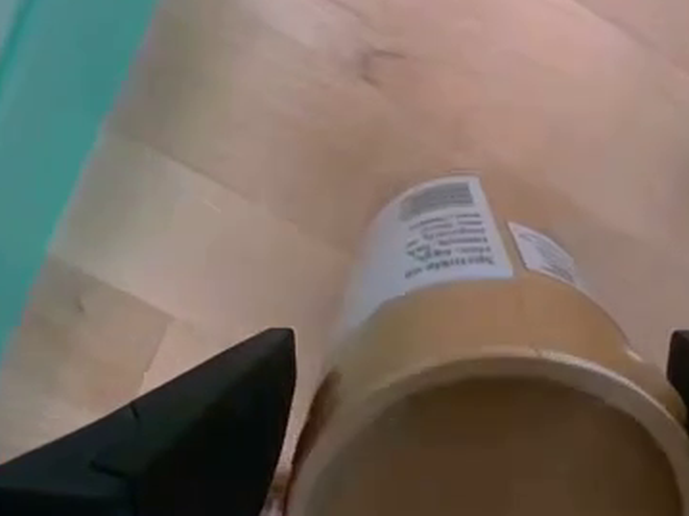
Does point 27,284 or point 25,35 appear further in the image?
point 27,284

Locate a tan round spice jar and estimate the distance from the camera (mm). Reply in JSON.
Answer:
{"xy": [482, 413], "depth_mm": 84}

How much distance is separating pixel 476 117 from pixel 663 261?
7.1cm

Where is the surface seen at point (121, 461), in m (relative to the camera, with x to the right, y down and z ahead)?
(-0.022, 0.020, 0.065)

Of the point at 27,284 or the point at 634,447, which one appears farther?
the point at 27,284

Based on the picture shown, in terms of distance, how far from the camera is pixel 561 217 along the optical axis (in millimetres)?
176

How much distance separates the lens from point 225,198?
18.8 centimetres

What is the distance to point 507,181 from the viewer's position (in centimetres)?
17.5

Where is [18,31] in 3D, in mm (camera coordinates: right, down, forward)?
(-88, -62, 180)

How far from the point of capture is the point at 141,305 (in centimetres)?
20.4

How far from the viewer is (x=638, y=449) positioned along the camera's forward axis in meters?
0.083

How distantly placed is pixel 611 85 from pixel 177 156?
12.4 cm

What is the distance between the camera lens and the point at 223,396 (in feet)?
0.266

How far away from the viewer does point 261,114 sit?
17.8cm

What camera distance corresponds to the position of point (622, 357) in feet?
0.268

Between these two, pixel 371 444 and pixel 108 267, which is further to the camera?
pixel 108 267

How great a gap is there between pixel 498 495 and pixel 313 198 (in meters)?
0.114

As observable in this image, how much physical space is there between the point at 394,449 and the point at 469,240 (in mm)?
44
